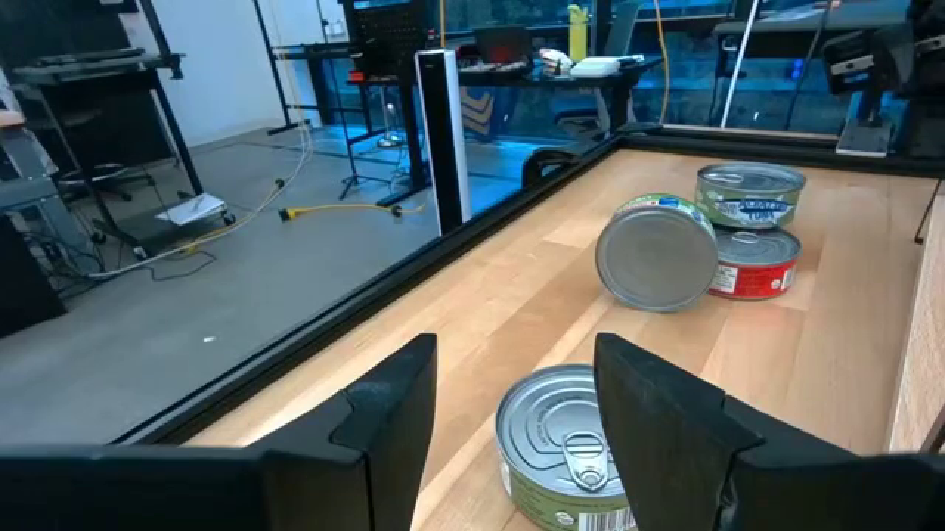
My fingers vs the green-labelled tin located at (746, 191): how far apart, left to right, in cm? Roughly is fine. Something like 21 cm right.
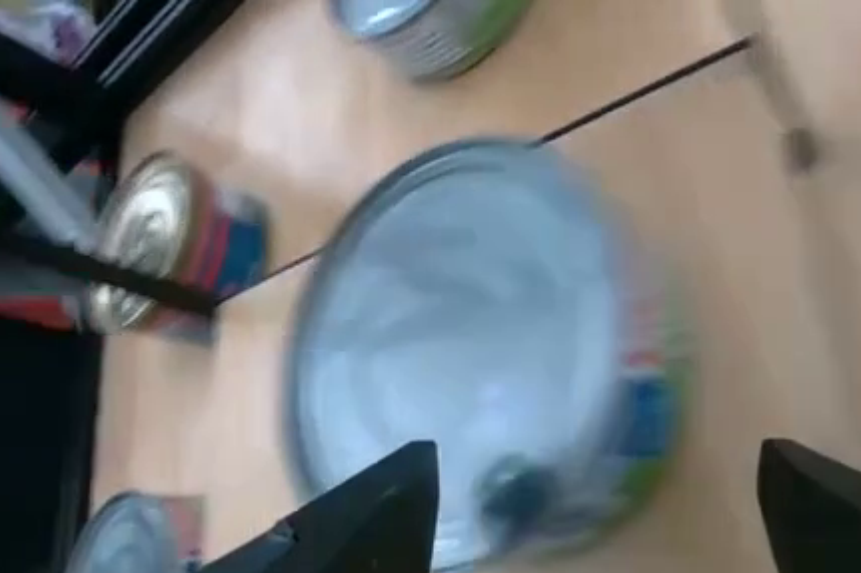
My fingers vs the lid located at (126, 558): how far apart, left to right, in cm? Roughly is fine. Something like 17 cm left.
